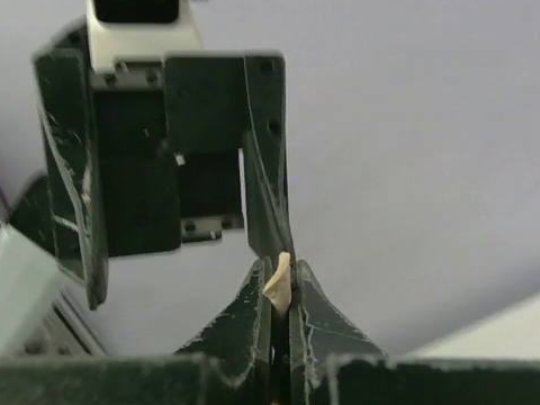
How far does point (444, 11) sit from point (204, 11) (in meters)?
0.306

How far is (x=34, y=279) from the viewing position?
0.365 meters

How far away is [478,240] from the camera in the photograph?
0.700 metres

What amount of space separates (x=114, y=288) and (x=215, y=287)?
0.156m

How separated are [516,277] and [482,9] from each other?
386mm

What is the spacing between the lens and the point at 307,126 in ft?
2.160

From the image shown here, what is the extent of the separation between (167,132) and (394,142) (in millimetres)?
473

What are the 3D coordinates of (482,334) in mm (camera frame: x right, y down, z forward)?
(298, 186, 666)

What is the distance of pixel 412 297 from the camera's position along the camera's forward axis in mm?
731

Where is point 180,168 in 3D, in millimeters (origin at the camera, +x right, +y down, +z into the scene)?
(-47, -18, 260)

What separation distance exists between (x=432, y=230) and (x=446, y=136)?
13.6cm

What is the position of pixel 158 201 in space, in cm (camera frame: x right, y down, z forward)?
(-5.7, 0.0, 25.3)

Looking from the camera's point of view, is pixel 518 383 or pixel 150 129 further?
pixel 150 129

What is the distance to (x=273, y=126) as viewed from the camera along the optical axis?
0.782ft

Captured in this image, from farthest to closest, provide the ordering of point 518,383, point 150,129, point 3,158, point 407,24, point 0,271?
point 3,158, point 407,24, point 0,271, point 150,129, point 518,383

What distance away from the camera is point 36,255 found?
13.97 inches

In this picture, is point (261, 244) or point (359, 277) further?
point (359, 277)

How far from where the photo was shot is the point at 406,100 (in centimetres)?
64.8

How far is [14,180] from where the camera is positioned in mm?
703

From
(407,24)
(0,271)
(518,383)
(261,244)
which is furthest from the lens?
(407,24)

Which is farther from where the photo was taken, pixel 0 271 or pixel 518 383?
pixel 0 271

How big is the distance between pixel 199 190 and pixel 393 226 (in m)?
0.490

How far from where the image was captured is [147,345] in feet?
2.545
